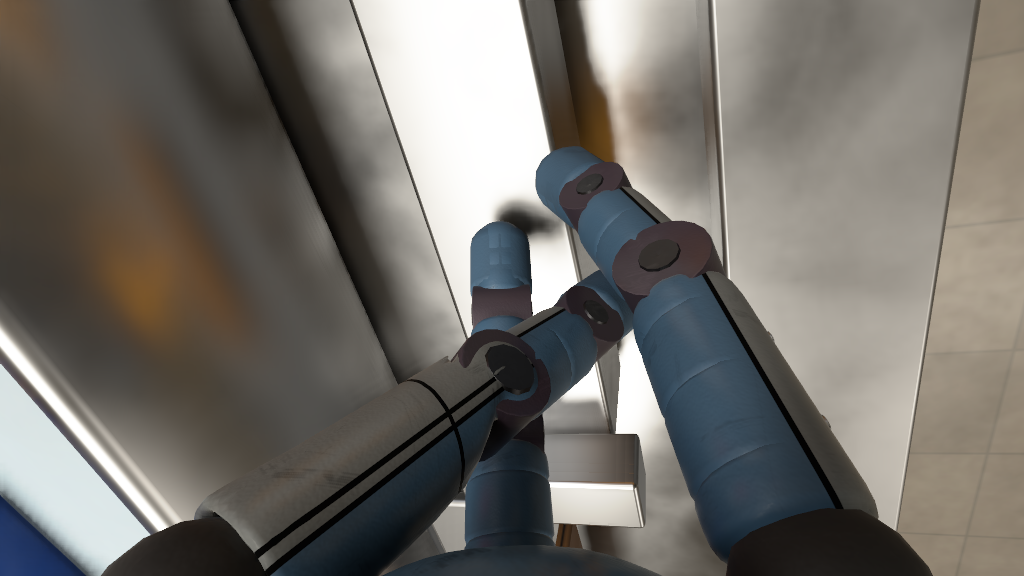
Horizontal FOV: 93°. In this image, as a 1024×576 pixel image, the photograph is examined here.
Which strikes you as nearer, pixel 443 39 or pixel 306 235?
pixel 443 39

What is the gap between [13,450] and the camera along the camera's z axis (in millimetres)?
319

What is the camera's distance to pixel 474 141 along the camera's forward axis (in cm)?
15.1

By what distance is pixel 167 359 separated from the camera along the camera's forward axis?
0.512 ft

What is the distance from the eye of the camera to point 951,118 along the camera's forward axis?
0.128 metres

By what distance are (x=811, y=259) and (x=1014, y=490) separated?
159.8cm

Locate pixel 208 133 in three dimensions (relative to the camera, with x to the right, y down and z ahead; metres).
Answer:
(-0.110, -0.056, 0.178)

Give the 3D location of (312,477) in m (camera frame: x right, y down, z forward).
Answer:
(-0.023, 0.022, 0.056)

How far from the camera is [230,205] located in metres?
0.184

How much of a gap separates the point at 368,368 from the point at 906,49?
24.0 cm

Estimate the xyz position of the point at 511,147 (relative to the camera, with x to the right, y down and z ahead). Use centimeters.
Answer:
(0.0, -4.3, 14.9)

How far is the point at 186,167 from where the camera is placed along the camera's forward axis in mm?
169

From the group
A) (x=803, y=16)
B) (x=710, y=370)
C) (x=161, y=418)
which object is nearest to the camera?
(x=710, y=370)

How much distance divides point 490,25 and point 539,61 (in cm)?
1.6

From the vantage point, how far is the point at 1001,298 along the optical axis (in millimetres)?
976

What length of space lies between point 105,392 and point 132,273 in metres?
0.035

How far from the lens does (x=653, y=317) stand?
0.077 metres

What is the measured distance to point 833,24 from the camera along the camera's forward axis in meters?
0.124

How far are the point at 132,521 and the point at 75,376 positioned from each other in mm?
275

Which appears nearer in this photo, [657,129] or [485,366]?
[485,366]

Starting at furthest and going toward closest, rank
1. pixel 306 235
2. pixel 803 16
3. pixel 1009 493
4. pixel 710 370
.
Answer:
pixel 1009 493
pixel 306 235
pixel 803 16
pixel 710 370

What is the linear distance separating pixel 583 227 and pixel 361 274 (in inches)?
6.73

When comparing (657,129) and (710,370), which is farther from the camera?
(657,129)
